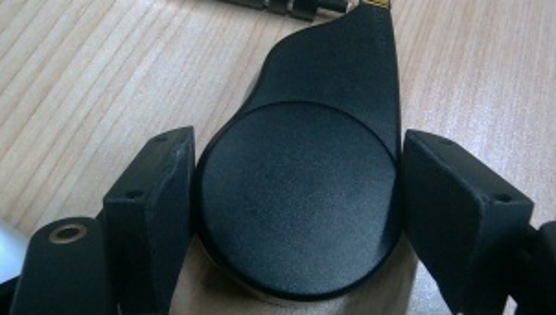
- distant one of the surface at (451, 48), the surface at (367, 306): The surface at (451, 48)
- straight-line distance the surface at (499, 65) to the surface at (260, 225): 10 cm
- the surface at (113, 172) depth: 11 cm
